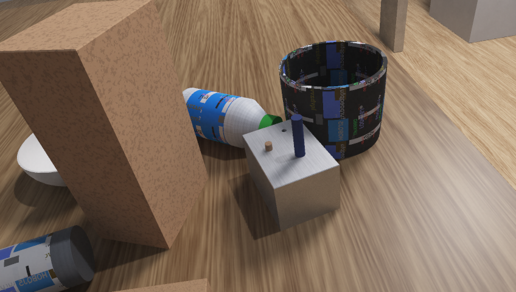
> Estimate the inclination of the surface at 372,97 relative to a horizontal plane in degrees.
89 degrees
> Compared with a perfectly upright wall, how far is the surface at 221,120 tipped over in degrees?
35 degrees
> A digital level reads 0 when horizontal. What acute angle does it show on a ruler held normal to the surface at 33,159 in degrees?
25 degrees
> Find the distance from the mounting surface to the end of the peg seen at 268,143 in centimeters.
0.7 cm
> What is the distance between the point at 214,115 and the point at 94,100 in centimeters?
17.3 cm
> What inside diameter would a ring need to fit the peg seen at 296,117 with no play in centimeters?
0.9 cm
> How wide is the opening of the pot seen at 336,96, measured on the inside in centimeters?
9.8 cm
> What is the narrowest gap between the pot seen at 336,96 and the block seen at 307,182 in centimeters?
0.4 cm
